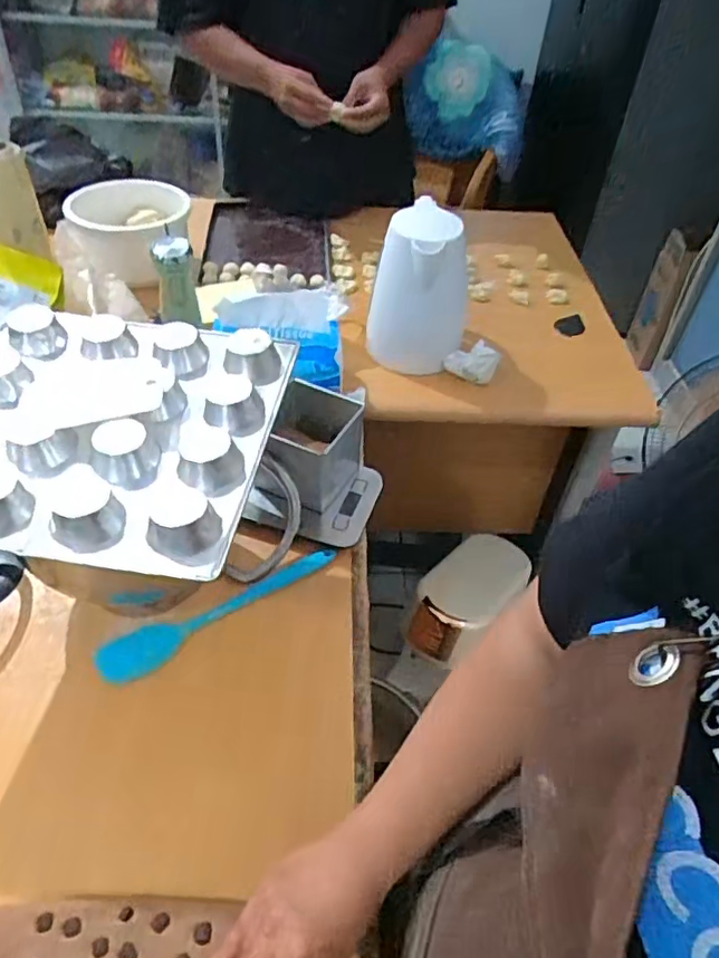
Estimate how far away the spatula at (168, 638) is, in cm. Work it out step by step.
Opposite edges: (95, 664), (336, 556)
True size ≈ 28.4 cm
Size in the image = √((336 - 95)² + (664 - 556)²) = 264 px
Focal length ≈ 650 px
Distance from the camera = focal length · true size / size in the image = 650 · 28.4 / 264 = 69.9 cm
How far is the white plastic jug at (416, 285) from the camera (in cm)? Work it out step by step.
Opposite edges: (430, 198), (401, 374)
True size ≈ 27.2 cm
Size in the image = √((430 - 401)² + (374 - 198)²) = 178 px
Distance from the camera = focal length · true size / size in the image = 650 · 27.2 / 178 = 99.3 cm
